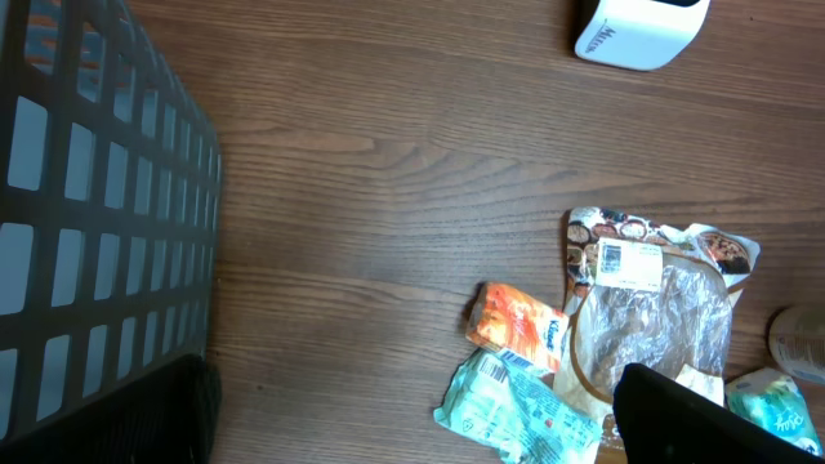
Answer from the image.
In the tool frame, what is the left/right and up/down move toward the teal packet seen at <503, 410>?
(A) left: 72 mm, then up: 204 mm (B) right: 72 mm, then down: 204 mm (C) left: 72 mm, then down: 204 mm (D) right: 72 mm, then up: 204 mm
B
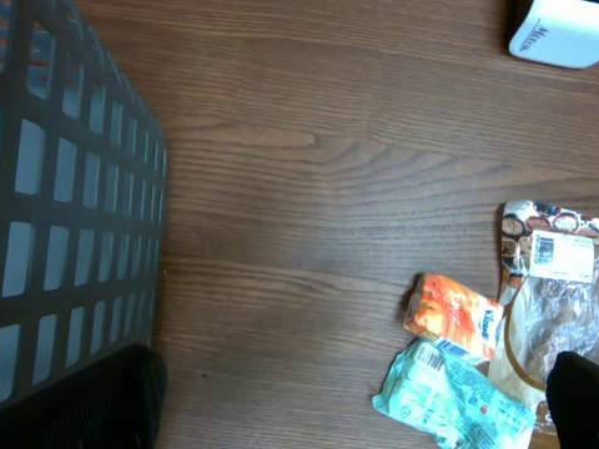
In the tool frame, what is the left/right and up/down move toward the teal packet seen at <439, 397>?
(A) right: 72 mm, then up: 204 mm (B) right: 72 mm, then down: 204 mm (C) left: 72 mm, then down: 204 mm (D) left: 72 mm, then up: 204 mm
B
